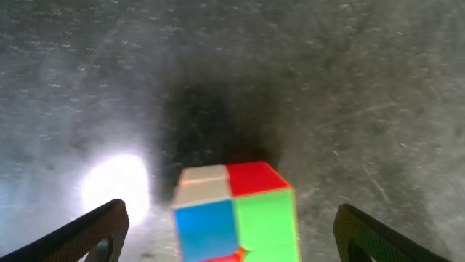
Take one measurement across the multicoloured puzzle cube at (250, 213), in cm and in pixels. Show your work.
Real size ≈ 5.4 cm
Opposite edges: (173, 221), (295, 209)
Size in the image = √((295 - 173)² + (221 - 209)²) = 123 px
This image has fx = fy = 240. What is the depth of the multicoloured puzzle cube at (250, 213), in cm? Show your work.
Distance = focal length · real size / size in the image = 240 · 5.4 / 123 = 10.5 cm
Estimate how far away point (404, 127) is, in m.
0.164
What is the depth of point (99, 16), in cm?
13.4
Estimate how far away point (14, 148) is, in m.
0.136
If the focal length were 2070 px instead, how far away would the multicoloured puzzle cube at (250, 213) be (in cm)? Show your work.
Distance = focal length · real size / size in the image = 2070 · 5.4 / 123 = 90.9 cm
